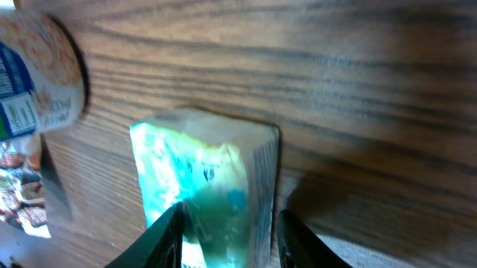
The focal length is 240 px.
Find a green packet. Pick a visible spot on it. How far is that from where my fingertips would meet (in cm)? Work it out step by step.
Where the fingertips would meet: pixel (235, 221), depth ≈ 9.5 cm
Green packet: pixel (206, 153), depth ≈ 7.9 cm
Ahead = object depth - fingertip depth = 7.9 - 9.5 = -1.6 cm
Right of the fingertips ≈ -1.0 cm
Down from the fingertips ≈ -2.8 cm
Distance = √(ahead² + right² + down²) = √((-1.6)² + (-1.0)² + (-2.8)²) = 3.4 cm
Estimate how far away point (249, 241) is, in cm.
8.6
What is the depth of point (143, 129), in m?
0.093
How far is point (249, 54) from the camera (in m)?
0.084
